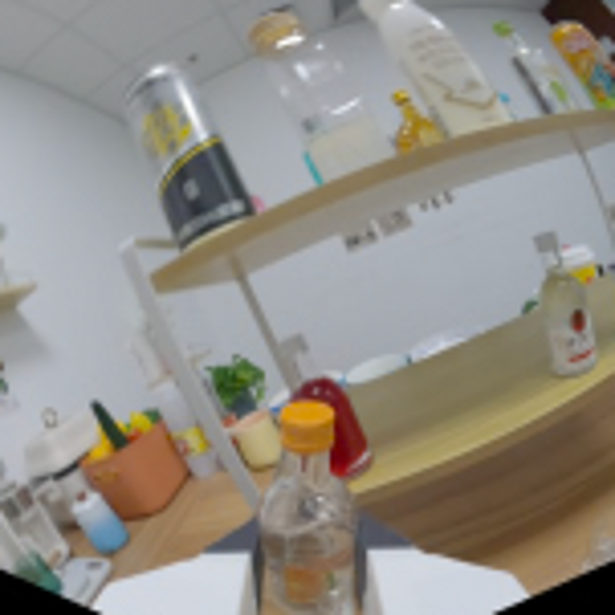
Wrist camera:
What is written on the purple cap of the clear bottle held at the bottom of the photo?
The cap on that bottle is orange, not purple, and no writing can be made out on it.
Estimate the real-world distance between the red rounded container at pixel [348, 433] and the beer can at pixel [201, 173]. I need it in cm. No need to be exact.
around 18 cm
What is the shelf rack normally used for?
It is used for storing or displaying items.
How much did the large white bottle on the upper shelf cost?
Can't tell from the photo.
